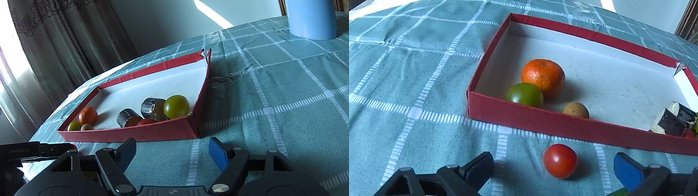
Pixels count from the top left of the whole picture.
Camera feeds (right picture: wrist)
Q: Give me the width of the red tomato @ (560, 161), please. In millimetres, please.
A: 27
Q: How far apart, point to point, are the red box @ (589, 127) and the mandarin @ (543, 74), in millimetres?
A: 68
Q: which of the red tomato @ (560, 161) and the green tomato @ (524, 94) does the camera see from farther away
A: green tomato
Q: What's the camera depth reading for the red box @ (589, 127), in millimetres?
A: 180
